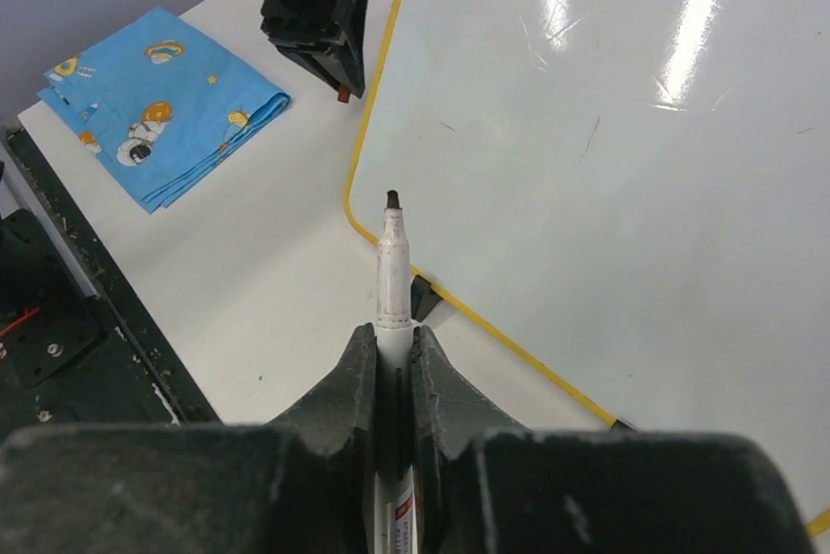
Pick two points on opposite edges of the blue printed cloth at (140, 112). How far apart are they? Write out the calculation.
Actual size: about 18.2 cm
Edges: (96, 154), (216, 43)
Size in the image = sqrt((216 - 96)^2 + (154 - 43)^2) = 163 px
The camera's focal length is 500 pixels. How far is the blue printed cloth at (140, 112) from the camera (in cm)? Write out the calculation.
Distance = focal length * actual size / size in the image = 500 * 18.2 / 163 = 55.8 cm
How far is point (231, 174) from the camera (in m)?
0.48
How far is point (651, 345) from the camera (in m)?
0.27
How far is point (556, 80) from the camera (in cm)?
26.5
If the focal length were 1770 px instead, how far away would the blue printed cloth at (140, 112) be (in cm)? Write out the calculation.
Distance = focal length * actual size / size in the image = 1770 * 18.2 / 163 = 197.6 cm
